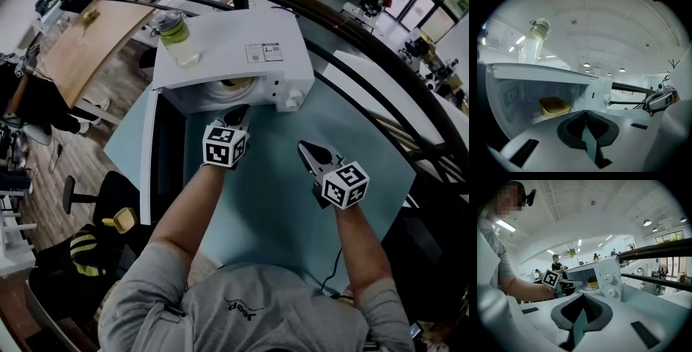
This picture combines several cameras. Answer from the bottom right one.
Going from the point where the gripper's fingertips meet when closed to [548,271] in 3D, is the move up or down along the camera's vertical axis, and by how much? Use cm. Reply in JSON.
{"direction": "up", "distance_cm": 3.7}

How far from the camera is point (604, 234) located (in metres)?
2.164

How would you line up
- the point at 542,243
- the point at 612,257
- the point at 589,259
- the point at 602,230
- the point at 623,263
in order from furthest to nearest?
the point at 589,259
the point at 623,263
the point at 602,230
the point at 542,243
the point at 612,257

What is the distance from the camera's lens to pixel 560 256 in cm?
531.3

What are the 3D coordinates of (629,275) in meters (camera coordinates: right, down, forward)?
(0.442, 0.070, 0.393)

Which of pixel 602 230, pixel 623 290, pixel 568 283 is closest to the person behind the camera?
pixel 568 283

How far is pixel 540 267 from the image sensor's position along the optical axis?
133.67 inches

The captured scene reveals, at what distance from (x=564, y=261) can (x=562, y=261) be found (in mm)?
232

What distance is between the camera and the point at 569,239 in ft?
6.339

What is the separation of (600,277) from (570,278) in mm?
299

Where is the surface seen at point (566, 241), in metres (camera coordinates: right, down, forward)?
(-0.732, -1.133, 1.926)

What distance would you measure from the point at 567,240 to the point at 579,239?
0.501 m

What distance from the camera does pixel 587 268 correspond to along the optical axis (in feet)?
1.005

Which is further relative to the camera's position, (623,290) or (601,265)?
(623,290)

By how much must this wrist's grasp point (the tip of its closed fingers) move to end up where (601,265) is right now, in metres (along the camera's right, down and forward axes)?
(0.085, -0.065, 0.124)

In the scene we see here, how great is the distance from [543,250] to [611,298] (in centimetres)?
264.4

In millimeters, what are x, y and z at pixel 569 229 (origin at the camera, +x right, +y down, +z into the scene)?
(-643, -1676, 1863)

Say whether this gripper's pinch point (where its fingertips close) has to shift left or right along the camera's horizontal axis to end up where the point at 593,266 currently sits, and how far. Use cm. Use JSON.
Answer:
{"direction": "right", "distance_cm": 5.9}

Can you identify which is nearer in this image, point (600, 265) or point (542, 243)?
point (600, 265)

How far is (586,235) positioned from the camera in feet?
6.723

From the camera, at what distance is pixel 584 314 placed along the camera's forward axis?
0.226 meters

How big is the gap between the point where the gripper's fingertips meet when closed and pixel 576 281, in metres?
0.145

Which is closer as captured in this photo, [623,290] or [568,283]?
[568,283]

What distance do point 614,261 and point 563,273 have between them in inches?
16.17

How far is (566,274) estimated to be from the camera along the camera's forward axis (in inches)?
18.04

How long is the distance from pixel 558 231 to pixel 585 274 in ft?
7.705

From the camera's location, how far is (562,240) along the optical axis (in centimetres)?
188.4
